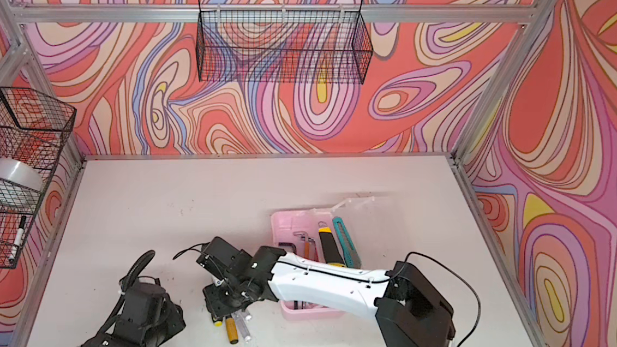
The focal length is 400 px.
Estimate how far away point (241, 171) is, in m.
1.276
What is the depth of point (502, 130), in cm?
108.0
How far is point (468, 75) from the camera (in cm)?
107.9
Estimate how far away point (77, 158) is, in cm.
124.4
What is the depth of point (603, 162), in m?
0.762
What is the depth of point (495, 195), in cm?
111.0
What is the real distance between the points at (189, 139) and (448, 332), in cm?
91.0
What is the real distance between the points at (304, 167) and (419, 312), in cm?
77.7
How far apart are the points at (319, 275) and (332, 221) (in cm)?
42.1
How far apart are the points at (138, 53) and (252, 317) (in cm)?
71.2
